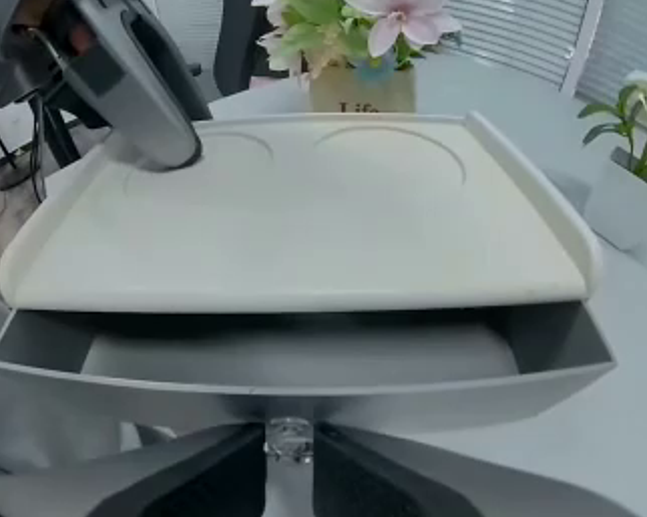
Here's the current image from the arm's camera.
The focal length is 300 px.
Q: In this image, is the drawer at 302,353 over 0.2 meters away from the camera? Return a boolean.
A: False
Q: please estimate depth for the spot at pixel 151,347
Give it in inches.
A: Roughly 6 inches
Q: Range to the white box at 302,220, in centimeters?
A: Roughly 12 centimeters
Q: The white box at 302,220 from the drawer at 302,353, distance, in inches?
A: Roughly 3 inches
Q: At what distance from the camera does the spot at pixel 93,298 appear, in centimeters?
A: Roughly 9 centimeters
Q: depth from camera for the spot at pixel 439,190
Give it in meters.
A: Roughly 0.14 meters
